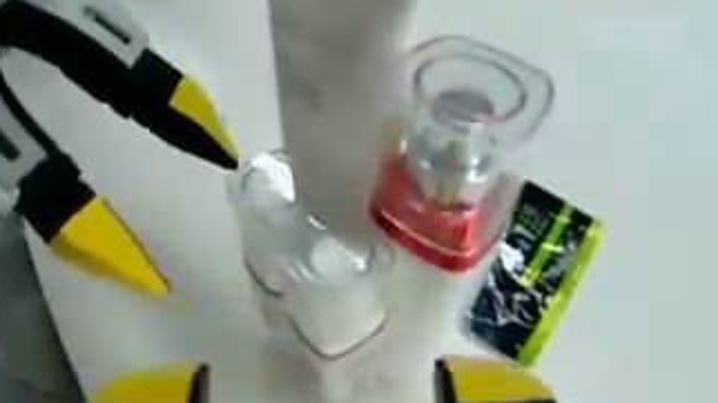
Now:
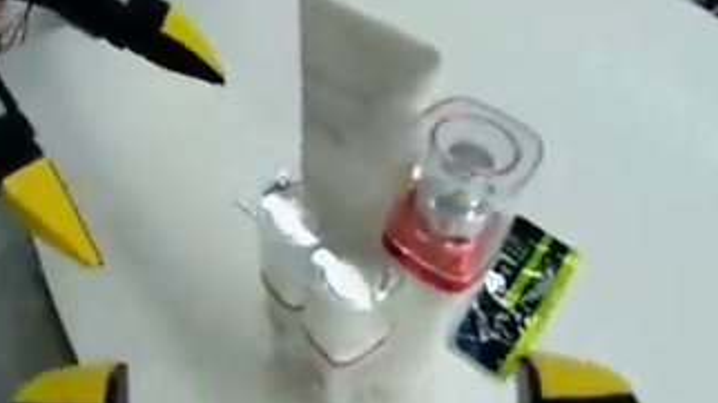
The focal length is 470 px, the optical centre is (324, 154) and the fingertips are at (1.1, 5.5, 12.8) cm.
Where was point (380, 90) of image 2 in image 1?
[358, 33]
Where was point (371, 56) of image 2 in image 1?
out of view
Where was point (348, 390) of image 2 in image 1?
[347, 383]
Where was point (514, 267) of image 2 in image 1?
[533, 241]
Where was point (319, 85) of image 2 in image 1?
[292, 37]
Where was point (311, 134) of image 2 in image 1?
[288, 96]
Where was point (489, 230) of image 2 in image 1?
[495, 195]
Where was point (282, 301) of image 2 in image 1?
[266, 289]
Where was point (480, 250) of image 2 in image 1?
[485, 219]
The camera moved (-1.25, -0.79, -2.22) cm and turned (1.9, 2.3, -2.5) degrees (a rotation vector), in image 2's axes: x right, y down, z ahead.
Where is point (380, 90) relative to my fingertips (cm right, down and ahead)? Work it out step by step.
Match in image 1: (358, 33)
Lens distortion: small
Corrected for the turn = (358, 33) rotated by (-1.9, -2.3, 2.5) degrees = (344, 51)
Disparity in y = 51 - 90 = -39 px
Pixels from centre = 51 - 154 = -103 px
Depth = (focal length * move down - pixels from centre * move ahead) / disparity = (470 * (-0.79) - (-103) * (-2.22)) / (-39) = (-371.3 - 228.66) / (-39) = -599.96 / (-39) = 15.4 cm
Right of the camera = (x - centre x) * depth / focal length = (380 - 324) * 15.4 / 470 = 1.8 cm
Down from the camera = (y - centre y) * depth / focal length = (90 - 154) * 15.4 / 470 = -2.1 cm
From the fingertips = (right, down, depth) - fingertips = (1.8, -2.1, 15.4) - (1.1, 5.5, 12.8) = (0.7, -7.6, 2.6) cm
Would closing now pinch that exact spot? no
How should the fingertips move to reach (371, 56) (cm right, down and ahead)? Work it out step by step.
Match in image 1: out of view, so can't triangulate
Depth ≈ 14.3 cm
Right of the camera = (x - centre x) * depth / focal length = (371 - 324) * 14.3 / 470 = 1.4 cm
Down from the camera = (y - centre y) * depth / focal length = (56 - 154) * 14.3 / 470 = -3.0 cm
From the fingertips = (right, down, depth) - fingertips = (1.4, -3.0, 14.3) - (1.1, 5.5, 12.8) = (0.3, -8.5, 1.5) cm
Would closing now pinch that exact spot? no
